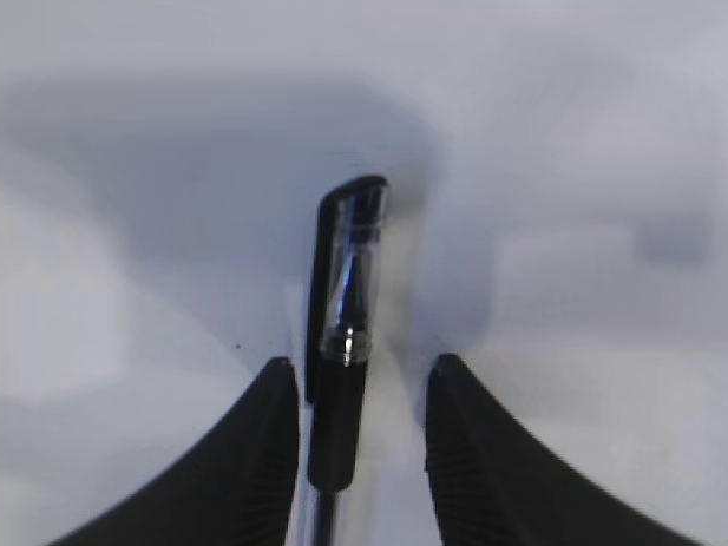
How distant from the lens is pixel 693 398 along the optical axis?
0.376 ft

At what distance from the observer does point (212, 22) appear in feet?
0.347

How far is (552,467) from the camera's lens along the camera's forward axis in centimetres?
7.8

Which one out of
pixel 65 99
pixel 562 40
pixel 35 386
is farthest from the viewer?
pixel 35 386

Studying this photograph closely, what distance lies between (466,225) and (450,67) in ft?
0.095

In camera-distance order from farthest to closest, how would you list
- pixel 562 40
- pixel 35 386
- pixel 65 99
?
pixel 35 386, pixel 65 99, pixel 562 40

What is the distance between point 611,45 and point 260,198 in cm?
6.9

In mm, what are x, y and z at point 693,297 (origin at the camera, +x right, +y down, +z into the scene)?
(60, 4, 108)

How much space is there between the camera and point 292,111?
109 millimetres

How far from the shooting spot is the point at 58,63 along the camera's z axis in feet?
0.375

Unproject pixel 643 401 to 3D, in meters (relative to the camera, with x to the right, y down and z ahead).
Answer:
(0.055, 0.025, 0.117)

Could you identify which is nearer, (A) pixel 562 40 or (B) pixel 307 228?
(A) pixel 562 40

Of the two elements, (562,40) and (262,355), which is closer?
(562,40)

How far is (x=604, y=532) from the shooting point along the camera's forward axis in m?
0.063

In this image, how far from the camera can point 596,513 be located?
2.66 inches

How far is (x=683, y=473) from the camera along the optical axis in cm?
12.1

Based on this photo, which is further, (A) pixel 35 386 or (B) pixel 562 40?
(A) pixel 35 386

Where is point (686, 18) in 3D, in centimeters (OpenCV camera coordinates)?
(5.2, -4.1, 9.2)

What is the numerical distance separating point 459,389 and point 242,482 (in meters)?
0.041

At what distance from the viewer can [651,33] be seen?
9.4cm

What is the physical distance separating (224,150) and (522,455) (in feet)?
0.253

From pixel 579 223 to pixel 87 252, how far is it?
0.103 m

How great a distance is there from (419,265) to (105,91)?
0.234 feet
